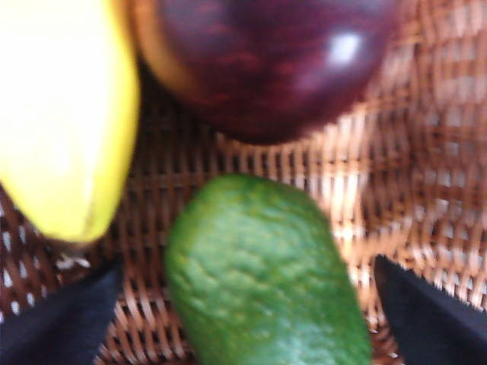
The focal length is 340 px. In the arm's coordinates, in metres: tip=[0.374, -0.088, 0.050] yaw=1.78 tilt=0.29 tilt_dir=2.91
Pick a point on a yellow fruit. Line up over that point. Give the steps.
Yellow fruit: pixel (64, 115)
Where the gripper would land: (252, 265)
Gap right in the image ≈ -0.051 m
Gap up in the image ≈ 0.051 m
Image right, in the arm's axes = (cos(yaw), sin(yaw)) = (cos(1.78), sin(1.78)) = (-0.208, 0.978)
Image up, in the arm's axes = (-sin(yaw), cos(yaw)) = (-0.978, -0.208)
Move = gap right × image right + gap up × image up = -0.051 × (-0.208, 0.978) + 0.051 × (-0.978, -0.208) = (-0.039, -0.060) m
New position = tip + move = (0.374, -0.088) + (-0.039, -0.060) = (0.335, -0.148) m
Distance to move = √((-0.039)² + (-0.060)²) = 0.072 m
Already lined up (within 0.02 m)? 0.072 ≥ 0.02, so no
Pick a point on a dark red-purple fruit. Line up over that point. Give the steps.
Dark red-purple fruit: pixel (267, 65)
Where the gripper would land: (252, 265)
Gap right in the image ≈ -0.003 m
Gap up in the image ≈ 0.059 m
Image right, in the arm's axes = (cos(yaw), sin(yaw)) = (cos(1.78), sin(1.78)) = (-0.208, 0.978)
Image up, in the arm's axes = (-sin(yaw), cos(yaw)) = (-0.978, -0.208)
Move = gap right × image right + gap up × image up = -0.003 × (-0.208, 0.978) + 0.059 × (-0.978, -0.208) = (-0.057, -0.015) m
New position = tip + move = (0.374, -0.088) + (-0.057, -0.015) = (0.317, -0.103) m
Distance to move = √((-0.057)² + (-0.015)²) = 0.059 m
Already lined up (within 0.02 m)? 0.059 ≥ 0.02, so no
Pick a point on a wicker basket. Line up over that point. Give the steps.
Wicker basket: pixel (396, 152)
Where the gripper would land: (252, 265)
Gap right in the image ≈ 0.060 m
Gap up in the image ≈ 0.040 m
Image right, in the arm's axes = (cos(yaw), sin(yaw)) = (cos(1.78), sin(1.78)) = (-0.208, 0.978)
Image up, in the arm's axes = (-sin(yaw), cos(yaw)) = (-0.978, -0.208)
Move = gap right × image right + gap up × image up = 0.060 × (-0.208, 0.978) + 0.040 × (-0.978, -0.208) = (-0.052, 0.050) m
New position = tip + move = (0.374, -0.088) + (-0.052, 0.050) = (0.322, -0.038) m
Distance to move = √((-0.052)² + 0.050²) = 0.072 m
Already lined up (within 0.02 m)? 0.072 ≥ 0.02, so no
